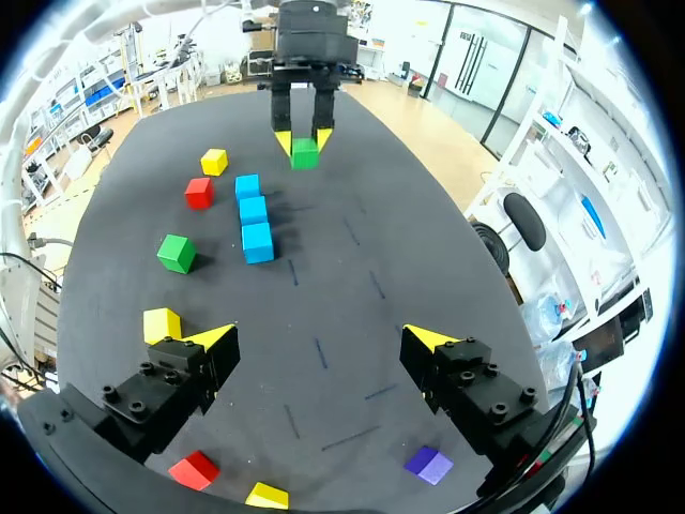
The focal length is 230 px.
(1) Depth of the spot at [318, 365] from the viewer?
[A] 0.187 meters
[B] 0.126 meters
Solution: A
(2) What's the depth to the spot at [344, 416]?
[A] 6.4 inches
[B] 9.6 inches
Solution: A
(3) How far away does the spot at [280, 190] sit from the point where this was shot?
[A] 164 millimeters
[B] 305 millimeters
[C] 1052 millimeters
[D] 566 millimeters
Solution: B
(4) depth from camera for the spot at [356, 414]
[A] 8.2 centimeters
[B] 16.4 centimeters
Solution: B
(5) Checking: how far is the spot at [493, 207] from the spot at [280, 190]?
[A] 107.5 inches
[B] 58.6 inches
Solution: B
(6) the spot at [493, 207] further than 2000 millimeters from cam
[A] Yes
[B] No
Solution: B
